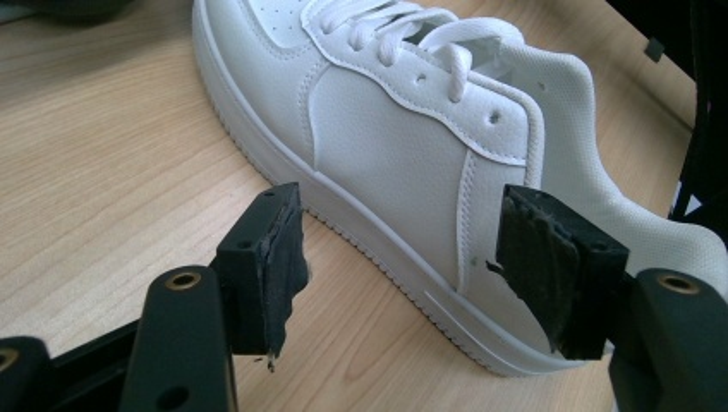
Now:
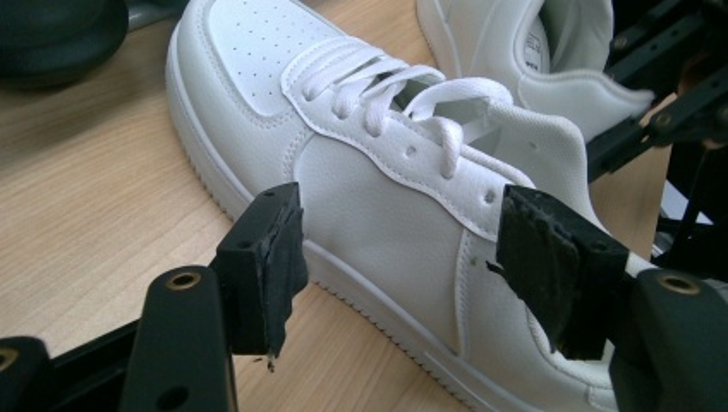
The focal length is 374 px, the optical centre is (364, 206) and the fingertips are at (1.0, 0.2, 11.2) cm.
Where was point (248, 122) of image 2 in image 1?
[267, 54]
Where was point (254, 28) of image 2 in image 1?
out of view
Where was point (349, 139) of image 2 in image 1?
[363, 69]
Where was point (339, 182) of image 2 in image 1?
[350, 111]
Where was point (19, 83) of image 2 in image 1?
[58, 9]
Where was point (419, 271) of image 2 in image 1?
[423, 199]
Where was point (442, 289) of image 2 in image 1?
[444, 215]
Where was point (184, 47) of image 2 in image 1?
out of view
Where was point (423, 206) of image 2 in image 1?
[429, 131]
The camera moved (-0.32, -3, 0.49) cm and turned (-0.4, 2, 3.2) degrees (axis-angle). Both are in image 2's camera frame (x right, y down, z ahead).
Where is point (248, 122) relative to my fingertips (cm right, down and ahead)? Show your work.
In image 1: (267, 54)
Lens distortion: small
Corrected for the turn = (267, 54) rotated by (0.4, -2, -3.2) degrees = (244, 55)
Shift in y = 55 - 122 = -67 px
Pixels from centre = 55 - 206 = -151 px
Depth = (focal length * move down - pixels from centre * move ahead) / shift = (374 * (-3) - (-151) * 0.49) / (-67) = (-1122 - (-73.99)) / (-67) = -1048.01 / (-67) = 15.6 cm
Right of the camera = (x - centre x) * depth / focal length = (248 - 364) * 15.6 / 374 = -4.8 cm
Down from the camera = (y - centre y) * depth / focal length = (122 - 206) * 15.6 / 374 = -3.5 cm
From the fingertips = (right, down, depth) - fingertips = (-4.8, -3.5, 15.6) - (1.0, 0.2, 11.2) = (-5.8, -3.7, 4.4) cm
Between the fingers? no
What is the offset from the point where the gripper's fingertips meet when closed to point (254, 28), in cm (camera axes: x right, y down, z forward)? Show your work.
In image 1: out of view, so can't triangulate
Depth by eye: about 17.0 cm
Right of the camera = (x - centre x) * depth / focal length = (254 - 364) * 17.0 / 374 = -5.0 cm
Down from the camera = (y - centre y) * depth / focal length = (28 - 206) * 17.0 / 374 = -8.1 cm
From the fingertips = (right, down, depth) - fingertips = (-5.0, -8.1, 17.0) - (1.0, 0.2, 11.2) = (-6.0, -8.3, 5.8) cm
Between the fingers? no
